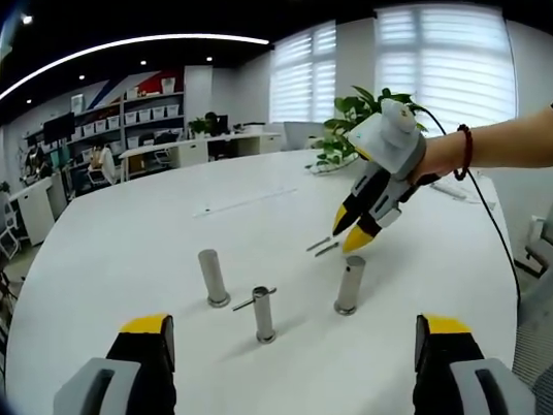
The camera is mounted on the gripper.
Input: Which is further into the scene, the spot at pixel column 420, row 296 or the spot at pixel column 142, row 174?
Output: The spot at pixel column 142, row 174 is more distant.
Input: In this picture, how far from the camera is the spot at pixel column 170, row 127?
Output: It's 4.43 meters away.
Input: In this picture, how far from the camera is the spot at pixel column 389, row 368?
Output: The camera is 0.14 meters from the spot at pixel column 389, row 368.
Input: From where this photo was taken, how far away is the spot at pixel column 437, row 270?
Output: The spot at pixel column 437, row 270 sits about 0.25 meters away.
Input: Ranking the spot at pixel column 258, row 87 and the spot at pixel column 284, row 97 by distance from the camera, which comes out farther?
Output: It would be the spot at pixel column 258, row 87.
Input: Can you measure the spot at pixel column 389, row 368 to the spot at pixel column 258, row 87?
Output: roughly 5.28 meters
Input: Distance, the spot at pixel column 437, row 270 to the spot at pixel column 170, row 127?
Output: Approximately 5.35 meters.
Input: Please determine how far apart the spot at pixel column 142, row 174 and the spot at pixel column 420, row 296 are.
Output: Straight line: 4.91 meters.
